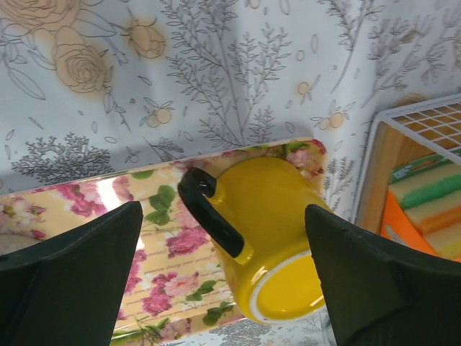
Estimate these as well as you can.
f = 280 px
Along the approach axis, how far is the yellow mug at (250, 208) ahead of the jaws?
About 0.6 inches.
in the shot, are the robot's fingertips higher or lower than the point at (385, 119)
Lower.
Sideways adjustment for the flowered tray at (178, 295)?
Left: 1.8 inches.
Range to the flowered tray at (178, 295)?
About 10.9 inches.
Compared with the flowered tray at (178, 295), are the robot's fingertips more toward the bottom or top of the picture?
Top.
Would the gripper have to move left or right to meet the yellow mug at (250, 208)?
Right.
